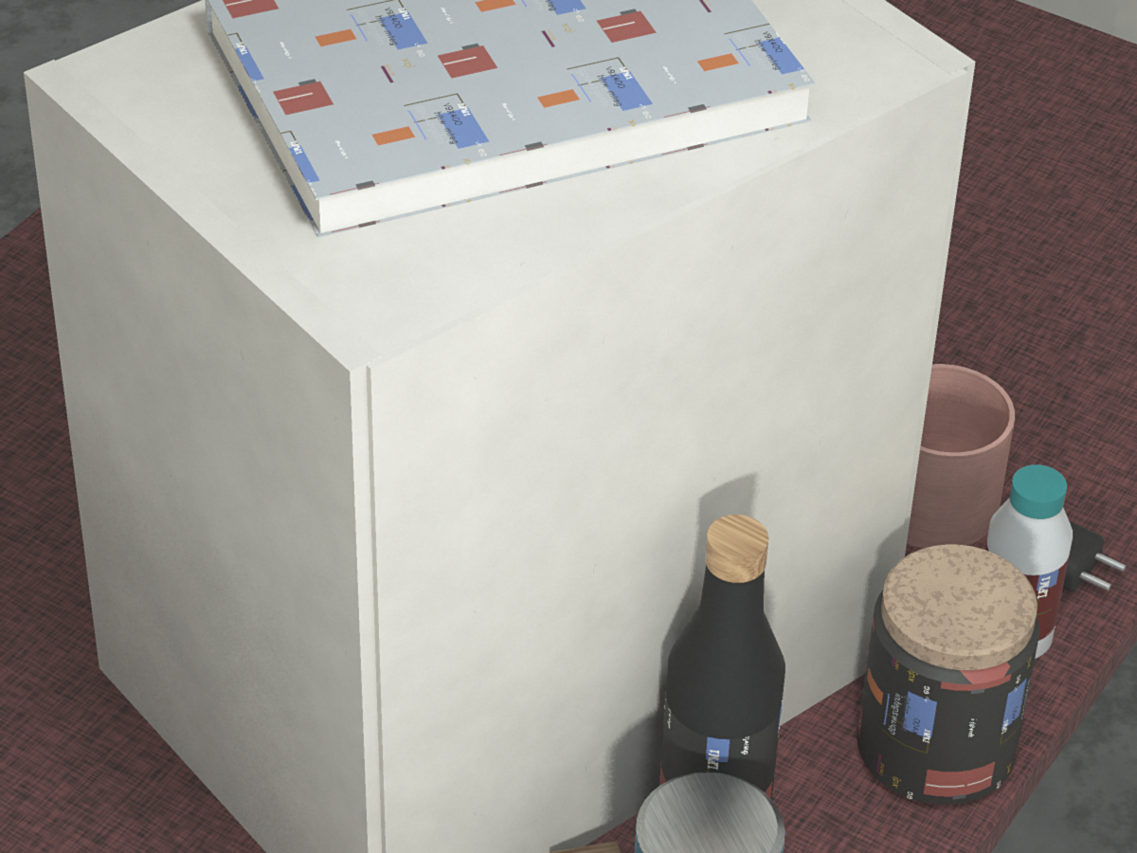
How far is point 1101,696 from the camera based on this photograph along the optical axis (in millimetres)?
2760

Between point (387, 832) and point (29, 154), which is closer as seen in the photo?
point (387, 832)

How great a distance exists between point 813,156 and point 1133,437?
54.3cm

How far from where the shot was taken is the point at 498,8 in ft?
4.610

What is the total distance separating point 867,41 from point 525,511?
0.284m

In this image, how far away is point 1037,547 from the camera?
1.641 meters

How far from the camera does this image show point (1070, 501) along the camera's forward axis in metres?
1.798

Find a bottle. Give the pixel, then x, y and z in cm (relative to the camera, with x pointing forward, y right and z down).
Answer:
(727, 667), at (147.6, 7.9, 12.0)

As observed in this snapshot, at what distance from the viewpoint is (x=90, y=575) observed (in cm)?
162.6

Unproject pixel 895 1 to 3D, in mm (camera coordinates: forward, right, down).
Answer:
(2179, 241, -313)

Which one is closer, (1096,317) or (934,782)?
(934,782)

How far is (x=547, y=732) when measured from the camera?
4.937 feet

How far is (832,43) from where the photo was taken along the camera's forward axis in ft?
4.688

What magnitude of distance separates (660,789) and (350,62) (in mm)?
397

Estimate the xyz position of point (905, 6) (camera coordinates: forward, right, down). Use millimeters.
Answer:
(2175, 248, -309)

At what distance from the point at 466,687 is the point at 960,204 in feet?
2.329

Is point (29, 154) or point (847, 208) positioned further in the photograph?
point (29, 154)

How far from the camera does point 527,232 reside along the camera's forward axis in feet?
4.326
